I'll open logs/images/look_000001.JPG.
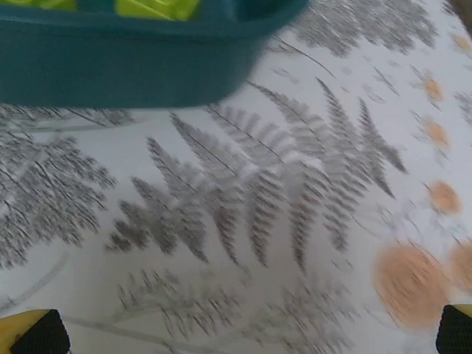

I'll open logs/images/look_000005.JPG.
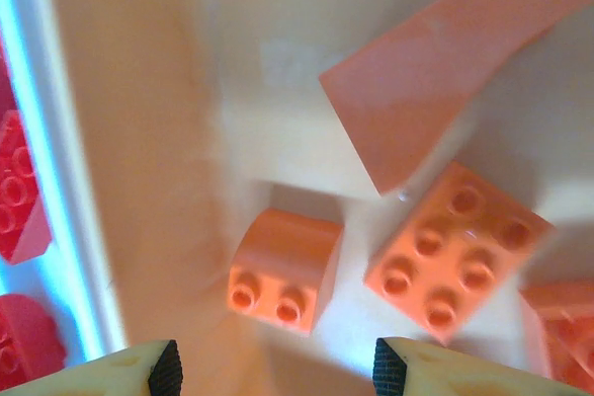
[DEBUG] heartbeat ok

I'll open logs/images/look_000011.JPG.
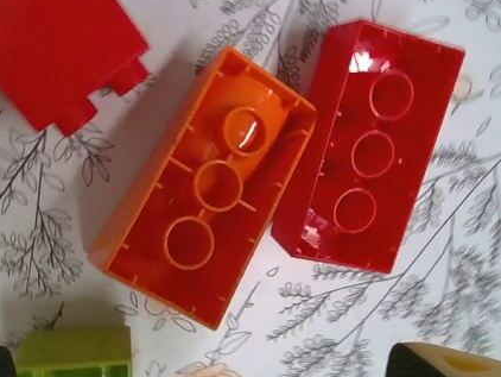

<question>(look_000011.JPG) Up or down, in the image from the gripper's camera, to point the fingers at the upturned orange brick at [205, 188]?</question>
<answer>up</answer>
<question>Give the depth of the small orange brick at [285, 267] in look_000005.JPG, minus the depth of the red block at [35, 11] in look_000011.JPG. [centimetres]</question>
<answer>3.7</answer>
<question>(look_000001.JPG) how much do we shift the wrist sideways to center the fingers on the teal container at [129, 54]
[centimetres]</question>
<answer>left by 4.2</answer>
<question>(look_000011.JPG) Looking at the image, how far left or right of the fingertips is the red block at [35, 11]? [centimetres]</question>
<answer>left by 3.4</answer>
